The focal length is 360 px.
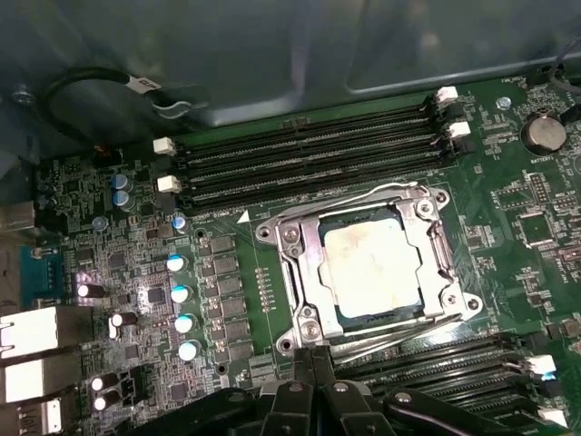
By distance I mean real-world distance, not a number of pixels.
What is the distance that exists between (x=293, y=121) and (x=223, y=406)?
0.481ft

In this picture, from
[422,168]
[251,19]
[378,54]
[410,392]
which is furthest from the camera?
[422,168]

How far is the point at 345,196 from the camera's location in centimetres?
18.7

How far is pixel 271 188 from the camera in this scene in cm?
18.7

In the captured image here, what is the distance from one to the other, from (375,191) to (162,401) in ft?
0.48

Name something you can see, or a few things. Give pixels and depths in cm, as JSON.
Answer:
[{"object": "cpu", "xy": [372, 267], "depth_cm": 17.4}]

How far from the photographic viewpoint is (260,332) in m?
0.17

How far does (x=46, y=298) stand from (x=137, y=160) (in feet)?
0.27

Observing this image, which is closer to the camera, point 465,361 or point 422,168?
point 465,361

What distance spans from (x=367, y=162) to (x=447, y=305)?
0.270 ft

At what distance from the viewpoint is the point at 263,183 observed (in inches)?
7.51

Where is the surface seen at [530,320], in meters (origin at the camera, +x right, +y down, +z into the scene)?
(0.120, 0.048, 0.177)

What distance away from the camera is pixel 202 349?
172mm

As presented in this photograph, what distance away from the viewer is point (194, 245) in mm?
183

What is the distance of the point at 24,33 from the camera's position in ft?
0.39

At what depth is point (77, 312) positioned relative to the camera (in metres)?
0.16

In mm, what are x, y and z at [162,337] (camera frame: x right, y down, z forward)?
(-61, 55, 173)

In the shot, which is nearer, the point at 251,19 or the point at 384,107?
the point at 251,19
